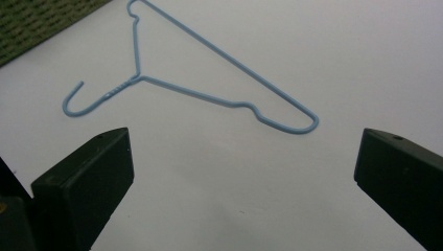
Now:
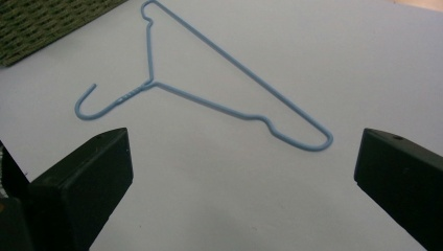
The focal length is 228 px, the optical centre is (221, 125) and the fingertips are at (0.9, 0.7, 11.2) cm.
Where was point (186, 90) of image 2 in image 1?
[172, 82]
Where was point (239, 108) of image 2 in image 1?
[225, 96]
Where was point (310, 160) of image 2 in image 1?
[297, 143]
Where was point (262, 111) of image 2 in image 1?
[248, 98]
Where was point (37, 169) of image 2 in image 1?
[25, 167]
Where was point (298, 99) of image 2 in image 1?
[283, 85]
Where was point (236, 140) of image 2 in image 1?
[223, 128]
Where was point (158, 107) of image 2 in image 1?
[145, 100]
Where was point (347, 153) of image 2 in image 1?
[333, 134]
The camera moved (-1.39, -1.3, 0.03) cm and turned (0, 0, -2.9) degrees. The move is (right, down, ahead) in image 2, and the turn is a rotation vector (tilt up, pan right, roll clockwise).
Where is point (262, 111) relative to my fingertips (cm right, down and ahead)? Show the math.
Match in image 1: (248, 98)
Lens distortion: small
With the camera's turn undone = (248, 98) rotated by (0, 0, 2.9) degrees = (249, 99)
Shift in x = 249 - 262 = -13 px
Pixels from centre = 249 - 221 = 28 px
Depth = (focal length × move right - pixels from centre × move ahead) / shift = (228 × (-1.39) - 28 × 0.03) / (-13) = (-316.92 - 0.84) / (-13) = -317.76 / (-13) = 24.4 cm
Right of the camera = (x - centre x) × depth / focal length = (262 - 221) × 24.4 / 228 = 4.4 cm
Down from the camera = (y - centre y) × depth / focal length = (111 - 125) × 24.4 / 228 = -1.5 cm
Offset = (right, down, depth) - fingertips = (4.4, -1.5, 24.4) - (0.9, 0.7, 11.2) = (3.5, -2.2, 13.2) cm
Between the fingers? no
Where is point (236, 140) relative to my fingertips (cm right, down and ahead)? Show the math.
Match in image 1: (223, 128)
Lens distortion: small
With the camera's turn undone = (223, 128) rotated by (0, 0, 2.9) degrees = (223, 128)
Shift in x = 223 - 236 = -13 px
Pixels from centre = 223 - 221 = 2 px
Depth = (focal length × move right - pixels from centre × move ahead) / shift = (228 × (-1.39) - 2 × 0.03) / (-13) = (-316.92 - 0.06) / (-13) = -316.98 / (-13) = 24.4 cm
Right of the camera = (x - centre x) × depth / focal length = (236 - 221) × 24.4 / 228 = 1.6 cm
Down from the camera = (y - centre y) × depth / focal length = (140 - 125) × 24.4 / 228 = 1.6 cm
Offset = (right, down, depth) - fingertips = (1.6, 1.6, 24.4) - (0.9, 0.7, 11.2) = (0.7, 0.9, 13.2) cm
Between the fingers? no
